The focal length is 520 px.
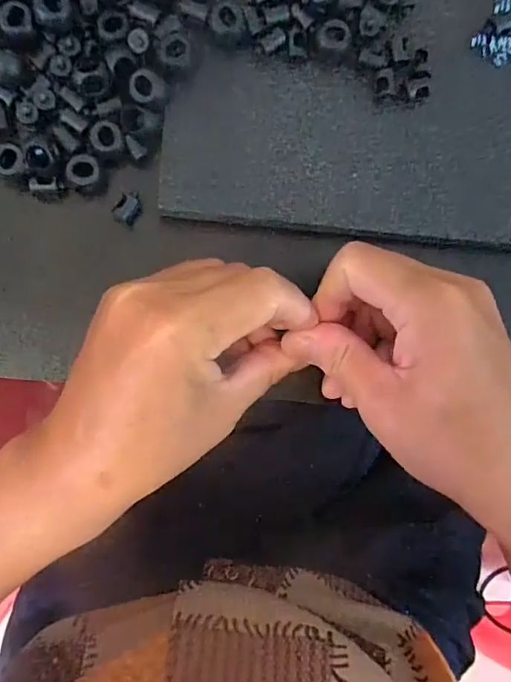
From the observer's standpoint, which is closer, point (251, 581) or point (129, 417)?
point (129, 417)

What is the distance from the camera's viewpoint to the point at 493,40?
25.9cm

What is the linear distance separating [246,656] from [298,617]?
33mm

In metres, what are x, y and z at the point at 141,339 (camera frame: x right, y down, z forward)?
(-0.041, 0.000, 0.187)

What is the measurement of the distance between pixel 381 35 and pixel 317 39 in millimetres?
32

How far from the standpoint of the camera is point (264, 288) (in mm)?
196

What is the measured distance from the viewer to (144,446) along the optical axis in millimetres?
202

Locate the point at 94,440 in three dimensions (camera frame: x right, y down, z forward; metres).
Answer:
(-0.061, 0.038, 0.198)

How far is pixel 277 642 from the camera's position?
0.27 meters

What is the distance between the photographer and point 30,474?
0.672 feet

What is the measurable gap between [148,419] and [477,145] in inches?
8.29

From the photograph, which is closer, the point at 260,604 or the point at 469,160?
the point at 469,160

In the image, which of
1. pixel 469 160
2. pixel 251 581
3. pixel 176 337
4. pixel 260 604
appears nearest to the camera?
pixel 176 337

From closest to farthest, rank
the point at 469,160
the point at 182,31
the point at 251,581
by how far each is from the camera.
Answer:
the point at 182,31
the point at 469,160
the point at 251,581

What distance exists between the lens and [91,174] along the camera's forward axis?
0.771ft

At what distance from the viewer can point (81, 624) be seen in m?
0.32

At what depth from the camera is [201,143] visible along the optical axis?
0.799ft

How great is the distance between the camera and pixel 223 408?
0.712 ft

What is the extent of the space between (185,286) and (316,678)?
0.647 ft

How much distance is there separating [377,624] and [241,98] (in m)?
0.32

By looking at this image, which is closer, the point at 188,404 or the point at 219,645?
the point at 188,404

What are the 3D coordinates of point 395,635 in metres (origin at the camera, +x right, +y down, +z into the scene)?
(0.091, 0.192, 0.339)

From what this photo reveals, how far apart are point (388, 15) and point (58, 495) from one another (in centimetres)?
26.0
